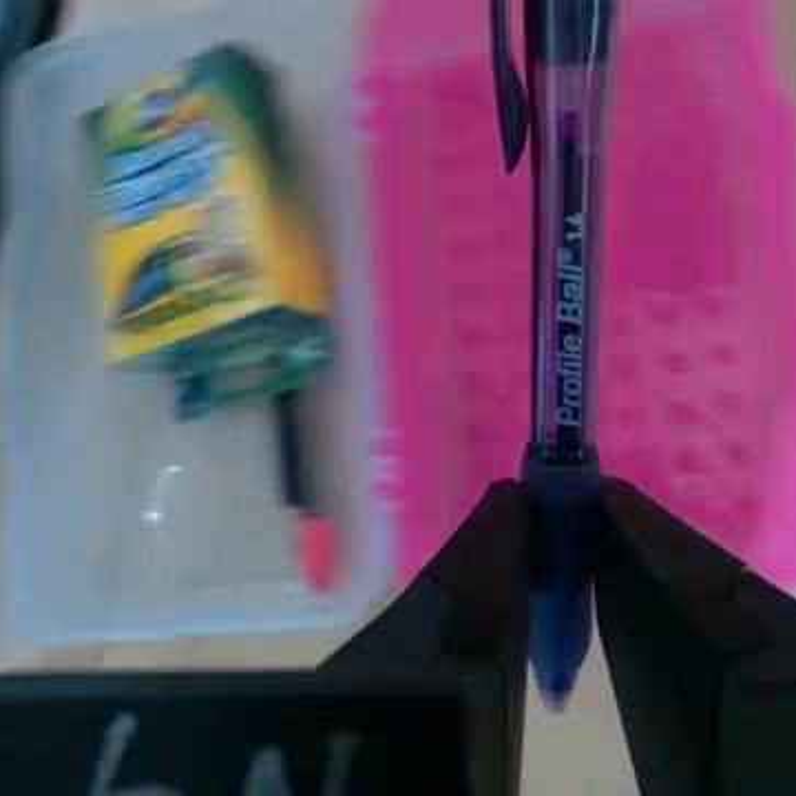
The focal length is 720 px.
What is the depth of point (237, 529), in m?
0.26
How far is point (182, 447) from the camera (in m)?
0.27
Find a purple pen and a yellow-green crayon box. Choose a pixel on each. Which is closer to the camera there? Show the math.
Purple pen: at (573, 155), depth ~ 8.4 cm
Yellow-green crayon box: at (211, 266), depth ~ 23.1 cm
Depths: 8.4 < 23.1
Closer: purple pen
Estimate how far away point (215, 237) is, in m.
0.23
